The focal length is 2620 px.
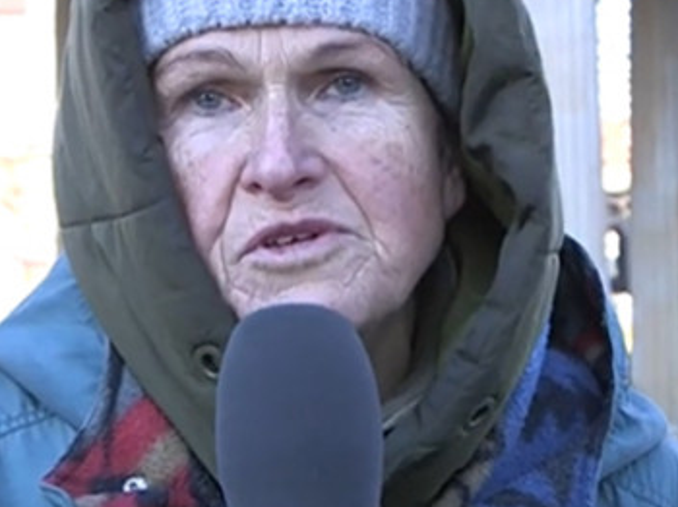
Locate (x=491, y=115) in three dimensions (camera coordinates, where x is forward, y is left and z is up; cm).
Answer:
(215, -12, 11)

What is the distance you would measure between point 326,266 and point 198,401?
17 cm

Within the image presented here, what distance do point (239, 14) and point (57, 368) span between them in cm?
33

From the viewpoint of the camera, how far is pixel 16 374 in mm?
2152

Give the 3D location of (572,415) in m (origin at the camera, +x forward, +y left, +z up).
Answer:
(2.26, -0.20, -0.14)

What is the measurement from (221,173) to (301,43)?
4.9 inches

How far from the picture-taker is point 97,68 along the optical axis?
2099 millimetres

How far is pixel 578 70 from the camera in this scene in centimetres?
2344

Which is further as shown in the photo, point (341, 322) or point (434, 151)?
point (434, 151)

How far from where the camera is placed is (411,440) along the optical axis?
2.06m

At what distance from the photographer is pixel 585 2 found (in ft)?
77.2

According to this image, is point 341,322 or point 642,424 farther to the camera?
point 642,424

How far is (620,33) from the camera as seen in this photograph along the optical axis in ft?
154

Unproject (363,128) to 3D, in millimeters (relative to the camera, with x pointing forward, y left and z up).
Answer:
(2163, -20, 103)

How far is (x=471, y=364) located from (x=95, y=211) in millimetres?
323

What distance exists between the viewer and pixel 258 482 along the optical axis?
1.64m

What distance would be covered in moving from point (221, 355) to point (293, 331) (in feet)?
0.90

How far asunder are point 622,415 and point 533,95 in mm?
332

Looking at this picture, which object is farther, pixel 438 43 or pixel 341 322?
pixel 438 43

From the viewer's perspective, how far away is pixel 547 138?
7.01 ft

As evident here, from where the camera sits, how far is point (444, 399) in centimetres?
206
